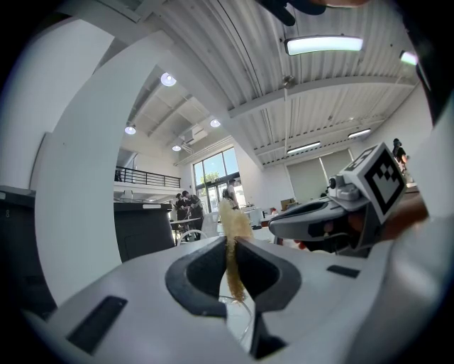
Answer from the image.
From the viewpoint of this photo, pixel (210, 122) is 4.8 m away.
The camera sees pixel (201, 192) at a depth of 6.8 m.
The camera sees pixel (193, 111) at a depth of 4.3 m.
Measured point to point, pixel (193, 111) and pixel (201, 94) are 4.1 m apart.
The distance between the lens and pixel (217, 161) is 6.5 m.
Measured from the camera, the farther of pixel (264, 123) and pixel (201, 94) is pixel (264, 123).
